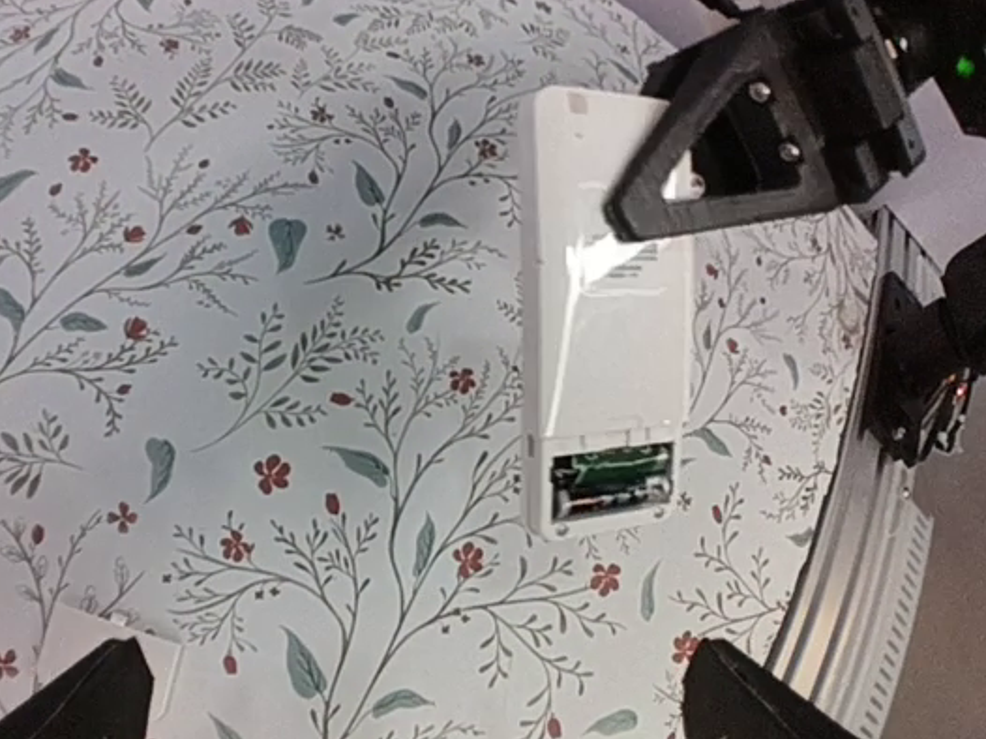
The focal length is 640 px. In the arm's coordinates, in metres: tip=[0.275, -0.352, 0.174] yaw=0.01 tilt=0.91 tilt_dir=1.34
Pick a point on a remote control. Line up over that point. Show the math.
Remote control: at (606, 319)
Where the gripper would land: (293, 658)
Error right in the image ≈ 0.067 m
Error up in the image ≈ 0.094 m
Image right, in the arm's axes = (cos(yaw), sin(yaw)) = (cos(0.01), sin(0.01)) = (1.000, 0.010)
Image up, in the arm's axes = (-sin(yaw), cos(yaw)) = (-0.010, 1.000)
Move = error right * image right + error up * image up = 0.067 * (1.000, 0.010) + 0.094 * (-0.010, 1.000) = (0.066, 0.095) m
New position = tip + move = (0.275, -0.352) + (0.066, 0.095) = (0.341, -0.257) m
Distance to move = sqrt(0.066^2 + 0.095^2) = 0.116 m
Already lined up (within 0.02 m)? 0.116 >= 0.02, so no
